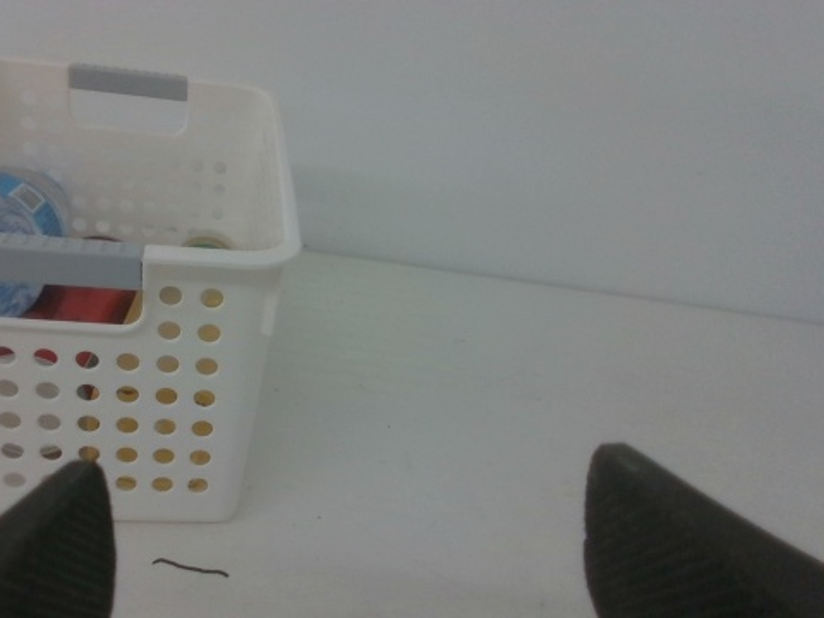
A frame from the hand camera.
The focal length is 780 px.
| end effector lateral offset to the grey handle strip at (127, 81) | 12.6 centimeters to the left. |
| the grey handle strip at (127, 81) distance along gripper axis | 41.0 centimeters. |
